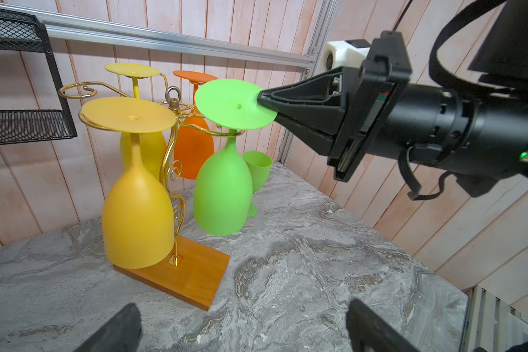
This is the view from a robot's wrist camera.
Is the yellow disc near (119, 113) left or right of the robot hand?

Pretty sure it's left.

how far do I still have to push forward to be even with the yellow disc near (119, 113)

130 mm more.

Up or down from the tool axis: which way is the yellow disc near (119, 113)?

You'd move up.

